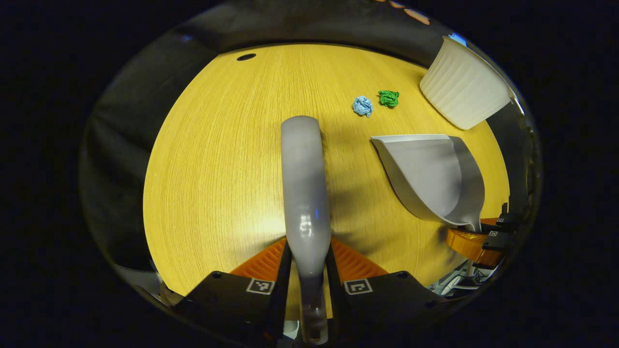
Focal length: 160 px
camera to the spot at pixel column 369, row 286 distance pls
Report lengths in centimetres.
about 6.1 cm
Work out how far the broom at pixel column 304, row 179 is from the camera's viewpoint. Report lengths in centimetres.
about 12.0 cm
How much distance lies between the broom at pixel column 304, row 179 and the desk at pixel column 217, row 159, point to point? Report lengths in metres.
about 0.128 m
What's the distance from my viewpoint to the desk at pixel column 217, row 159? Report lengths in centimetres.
about 17.3 cm
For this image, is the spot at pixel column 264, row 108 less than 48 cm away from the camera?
yes
